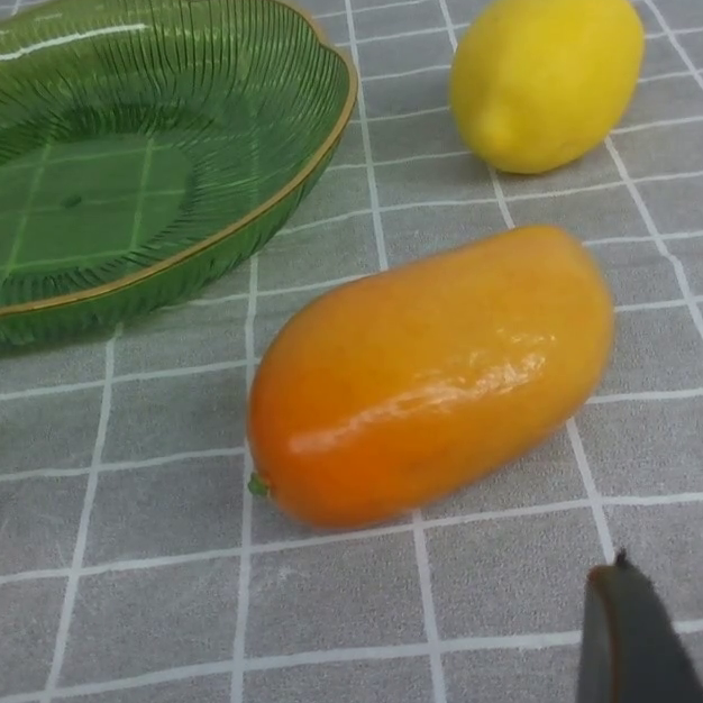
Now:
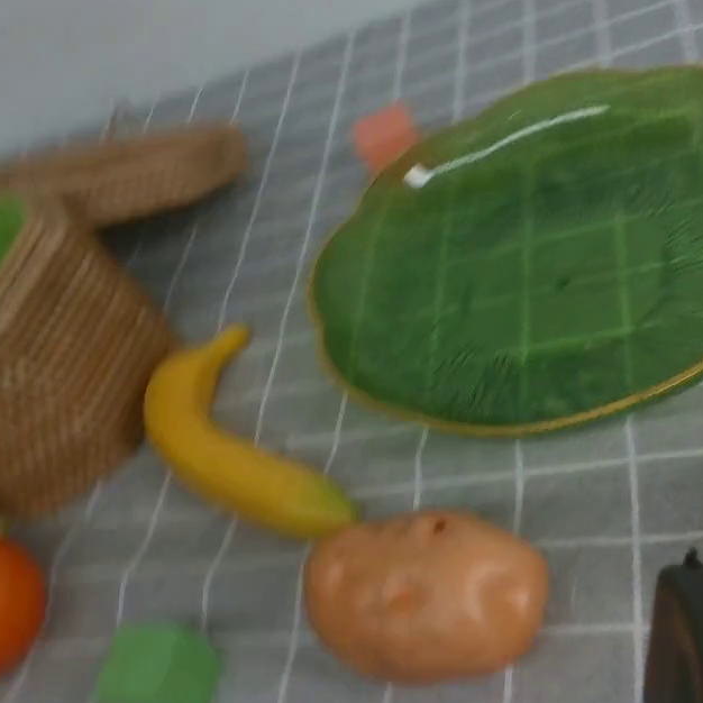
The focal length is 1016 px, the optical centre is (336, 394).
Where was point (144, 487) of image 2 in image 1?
out of view
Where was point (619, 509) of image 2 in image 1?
[81, 436]
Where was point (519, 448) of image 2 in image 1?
out of view
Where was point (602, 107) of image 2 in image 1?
[150, 25]
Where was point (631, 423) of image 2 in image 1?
[114, 342]
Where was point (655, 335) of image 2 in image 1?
[162, 256]
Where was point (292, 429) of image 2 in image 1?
out of view
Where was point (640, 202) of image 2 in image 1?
[173, 133]
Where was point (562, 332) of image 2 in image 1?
[58, 252]
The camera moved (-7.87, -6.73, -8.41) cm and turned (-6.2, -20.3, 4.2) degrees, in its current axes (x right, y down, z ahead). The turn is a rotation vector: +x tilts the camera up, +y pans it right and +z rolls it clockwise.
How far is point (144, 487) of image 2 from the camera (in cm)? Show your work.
Same point in image 1: out of view, so can't triangulate
Depth ≈ 54.5 cm
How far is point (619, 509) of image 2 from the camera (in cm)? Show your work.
Same point in image 1: (81, 436)
Lens distortion: small
Without the rotation = (81, 436) rotated by (6.2, 20.3, -4.2) degrees = (446, 330)
Shift in y = 330 - 509 = -179 px
Pixels from centre = 330 - 394 = -64 px
Depth = (focal length × move down - pixels from centre × move ahead) / shift = (1016 × (-6.73) - (-64) × (-8.41)) / (-179) = (-6837.68 - 538.24) / (-179) = -7375.92 / (-179) = 41.2 cm
